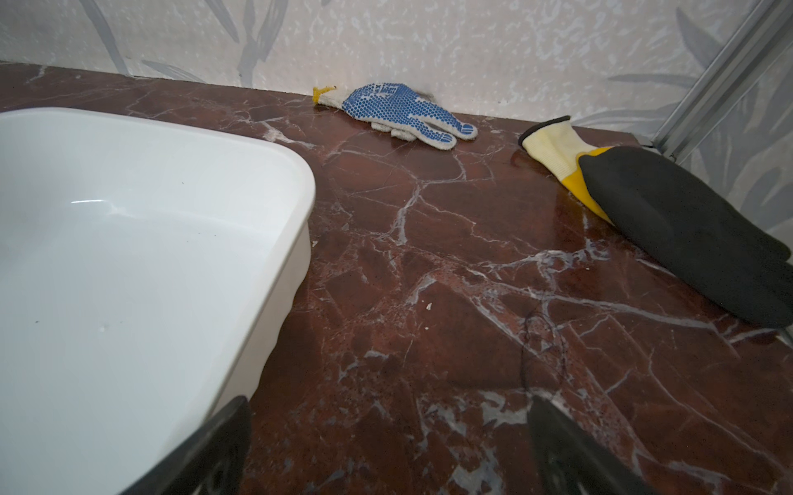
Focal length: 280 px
With respect to the fingers, the black-and-yellow glove at (687, 231) is located on the right.
Relative to the gripper, the blue-dotted glove at (403, 111) is on the right.
The along-axis distance from the fingertips to the black-and-yellow glove at (687, 231) works out to 136 millimetres.
The axial distance from the jaws to the blue-dotted glove at (403, 111) is 308 millimetres.
